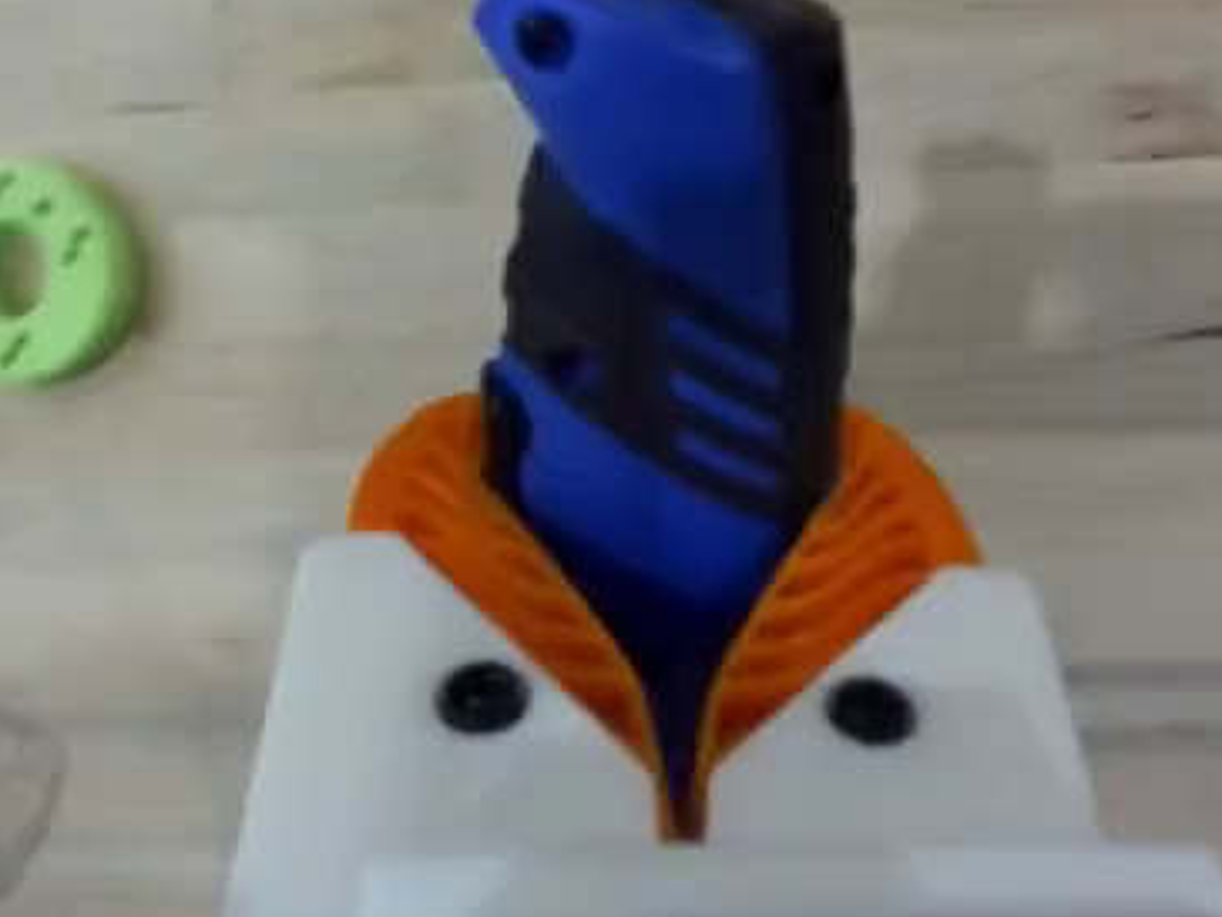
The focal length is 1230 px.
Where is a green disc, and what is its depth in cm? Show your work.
Pixel: (25, 263)
Endpoints: (23, 162), (23, 384)
Size in the image = 384 - 162 = 222 px
Actual size ≈ 8.8 cm
Depth = focal length × actual size / size in the image = 1230 × 8.8 / 222 = 48.8 cm
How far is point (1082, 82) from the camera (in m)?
0.435
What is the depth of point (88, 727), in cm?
48.8
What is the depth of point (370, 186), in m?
0.478
